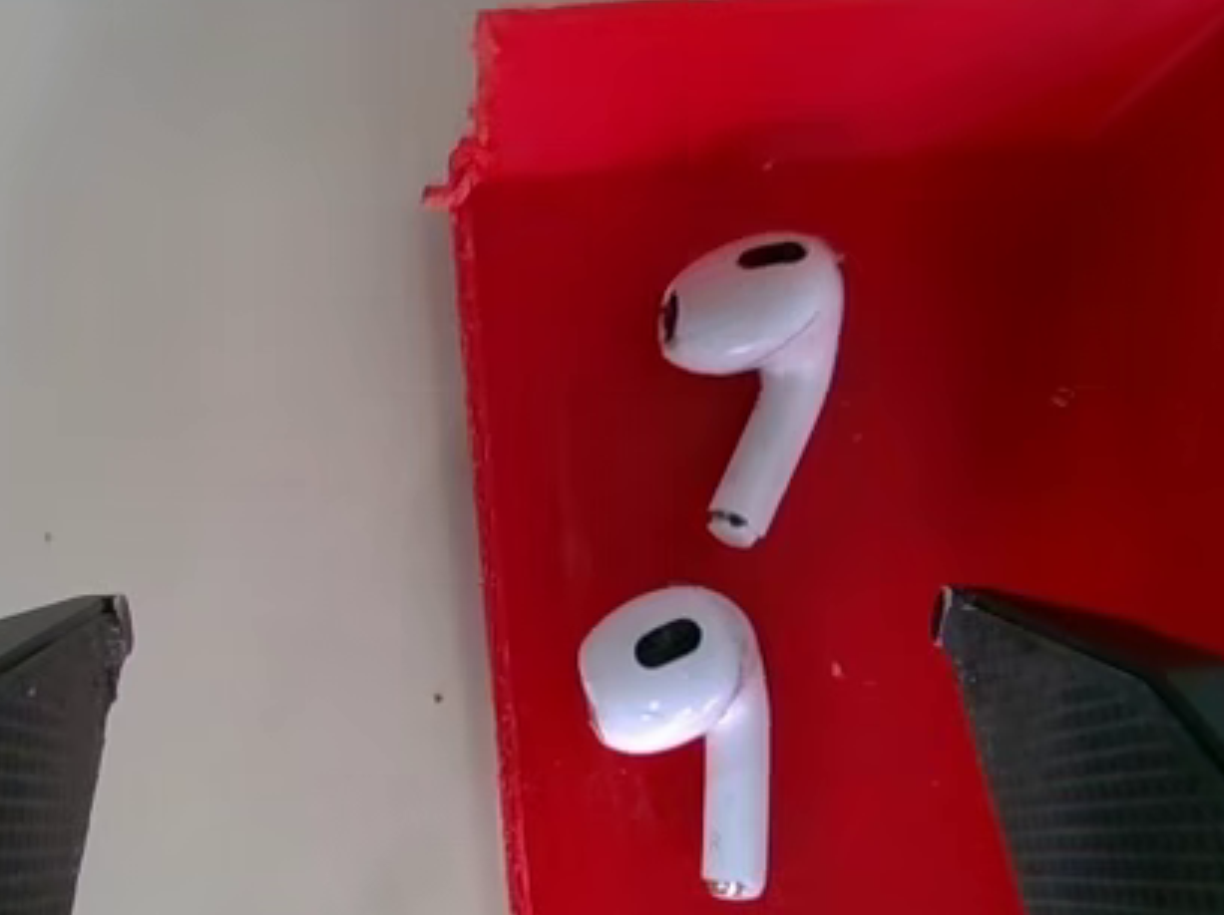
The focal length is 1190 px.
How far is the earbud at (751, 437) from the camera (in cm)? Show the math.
Physical size ≈ 3.7 cm
Edge pixels: (751, 240), (751, 545)
Apparent size = 545 − 240 = 305 px
Depth = focal length × physical size / apparent size = 1190 × 3.7 / 305 = 14.4 cm
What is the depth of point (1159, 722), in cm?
7.1
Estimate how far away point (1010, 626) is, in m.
0.089
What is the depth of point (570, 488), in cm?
14.7
